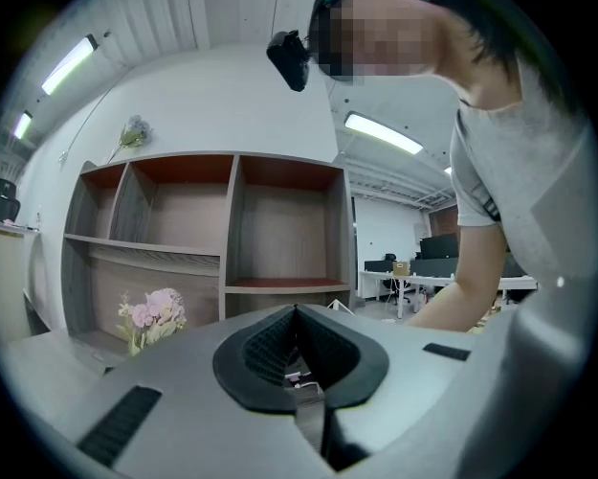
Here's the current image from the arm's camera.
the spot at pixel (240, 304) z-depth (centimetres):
34.6
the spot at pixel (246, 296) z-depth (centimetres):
35.2
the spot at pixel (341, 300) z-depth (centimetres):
31.3
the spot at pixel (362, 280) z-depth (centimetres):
313.0
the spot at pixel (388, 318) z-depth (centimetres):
204.3
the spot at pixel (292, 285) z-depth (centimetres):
28.2
